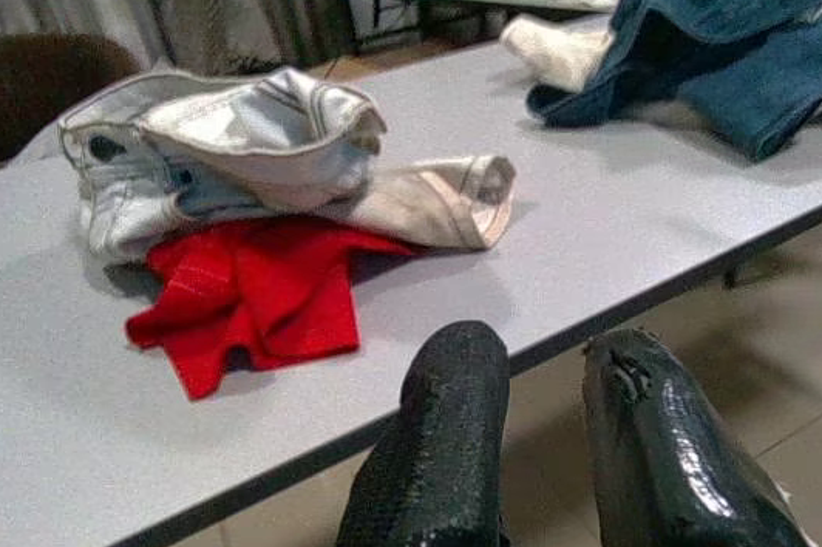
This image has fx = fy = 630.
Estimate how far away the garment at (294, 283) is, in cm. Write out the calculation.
Actual size ≈ 17.5 cm
Opposite edges: (128, 337), (406, 247)
Size in the image = sqrt((406 - 128)^2 + (337 - 247)^2) = 292 px
Depth = focal length * actual size / size in the image = 630 * 17.5 / 292 = 37.8 cm
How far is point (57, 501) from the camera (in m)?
0.287
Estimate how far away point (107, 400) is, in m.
0.343
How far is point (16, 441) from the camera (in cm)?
32.5
